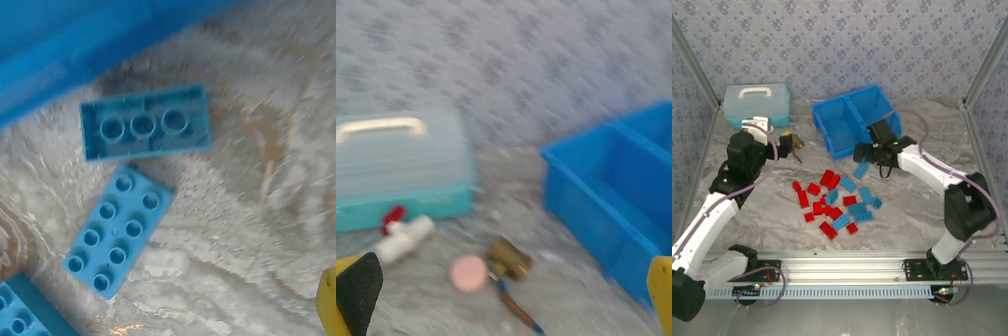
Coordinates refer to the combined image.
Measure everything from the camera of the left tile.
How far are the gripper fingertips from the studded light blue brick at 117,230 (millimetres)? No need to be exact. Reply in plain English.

95 mm.

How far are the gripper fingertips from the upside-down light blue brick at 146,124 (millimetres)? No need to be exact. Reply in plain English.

106 mm.

